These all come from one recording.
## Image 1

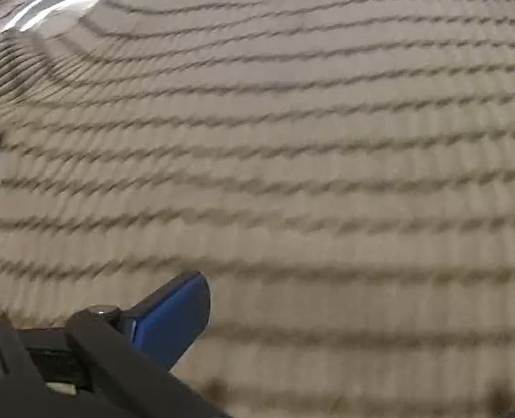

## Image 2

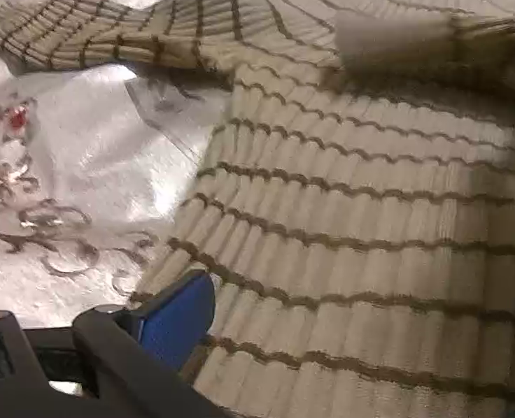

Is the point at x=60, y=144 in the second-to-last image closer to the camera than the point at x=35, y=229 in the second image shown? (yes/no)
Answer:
no
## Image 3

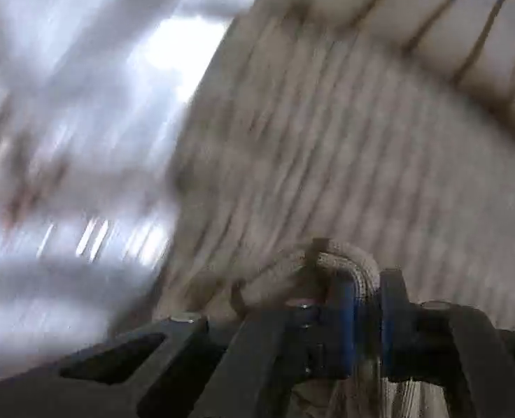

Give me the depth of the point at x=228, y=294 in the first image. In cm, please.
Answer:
21.4 centimetres
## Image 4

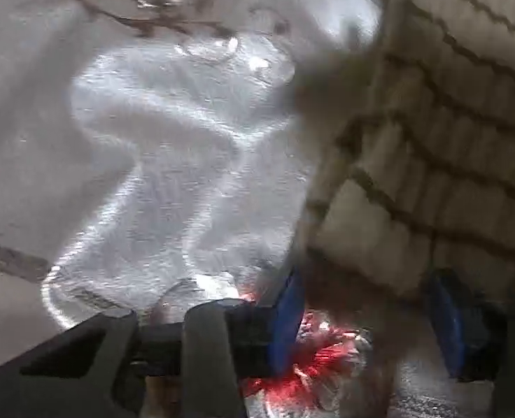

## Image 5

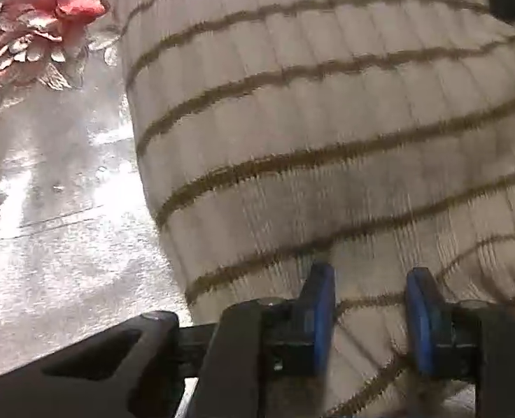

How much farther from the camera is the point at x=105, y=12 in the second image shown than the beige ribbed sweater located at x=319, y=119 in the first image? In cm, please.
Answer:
10.1 centimetres
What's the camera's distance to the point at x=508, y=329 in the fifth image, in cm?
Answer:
8.5 centimetres
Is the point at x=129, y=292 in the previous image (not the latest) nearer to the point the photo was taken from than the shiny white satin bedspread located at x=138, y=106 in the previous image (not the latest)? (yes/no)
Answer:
yes
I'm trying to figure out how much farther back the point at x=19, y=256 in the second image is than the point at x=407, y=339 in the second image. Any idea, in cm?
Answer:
4.6 centimetres
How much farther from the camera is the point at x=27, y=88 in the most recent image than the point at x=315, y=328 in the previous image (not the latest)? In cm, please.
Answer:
7.5 centimetres
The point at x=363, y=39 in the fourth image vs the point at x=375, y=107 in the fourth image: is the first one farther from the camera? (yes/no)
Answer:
yes
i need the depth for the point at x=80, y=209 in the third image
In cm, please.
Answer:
21.4 centimetres
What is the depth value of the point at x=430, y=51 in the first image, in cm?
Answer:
29.2 centimetres
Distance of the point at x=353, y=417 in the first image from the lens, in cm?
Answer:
17.3 centimetres
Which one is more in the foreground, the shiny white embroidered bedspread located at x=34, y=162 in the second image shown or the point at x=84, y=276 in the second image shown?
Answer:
the point at x=84, y=276 in the second image shown
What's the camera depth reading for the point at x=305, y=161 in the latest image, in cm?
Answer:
15.3 centimetres
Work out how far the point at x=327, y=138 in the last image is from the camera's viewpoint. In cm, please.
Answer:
15.5 centimetres
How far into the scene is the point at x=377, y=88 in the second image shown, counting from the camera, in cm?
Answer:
27.2 centimetres
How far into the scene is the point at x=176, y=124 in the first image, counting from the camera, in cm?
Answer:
30.3 centimetres
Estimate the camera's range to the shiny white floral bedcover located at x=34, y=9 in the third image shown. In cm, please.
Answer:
21.6 centimetres
